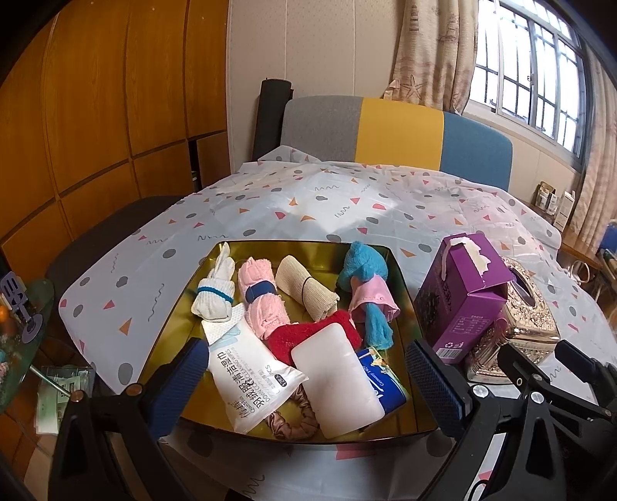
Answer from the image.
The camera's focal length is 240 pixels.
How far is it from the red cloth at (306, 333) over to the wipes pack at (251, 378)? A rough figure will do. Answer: 73 mm
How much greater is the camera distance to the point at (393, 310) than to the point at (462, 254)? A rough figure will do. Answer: 51 mm
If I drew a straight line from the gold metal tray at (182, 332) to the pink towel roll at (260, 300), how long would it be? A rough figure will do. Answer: 111 mm
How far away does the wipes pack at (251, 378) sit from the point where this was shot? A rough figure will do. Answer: 193 mm
